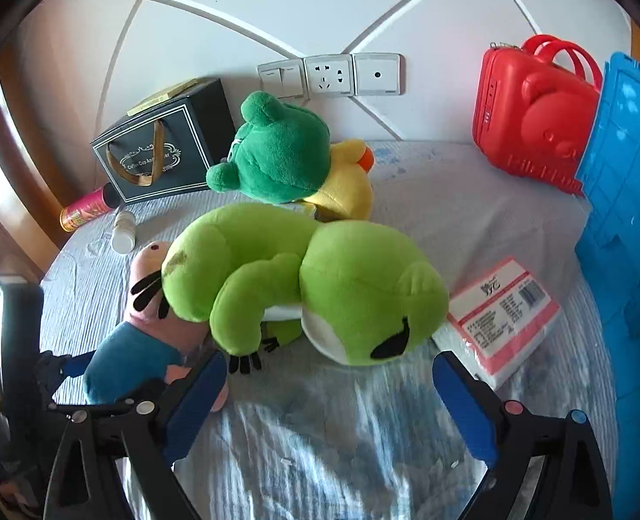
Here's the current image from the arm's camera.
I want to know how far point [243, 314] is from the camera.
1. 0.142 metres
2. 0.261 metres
1
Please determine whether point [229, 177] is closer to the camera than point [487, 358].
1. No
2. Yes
1
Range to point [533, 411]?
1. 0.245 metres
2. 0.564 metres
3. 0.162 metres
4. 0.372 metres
3
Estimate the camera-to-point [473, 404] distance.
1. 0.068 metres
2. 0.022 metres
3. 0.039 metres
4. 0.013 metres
1
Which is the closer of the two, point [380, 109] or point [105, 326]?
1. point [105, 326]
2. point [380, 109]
1
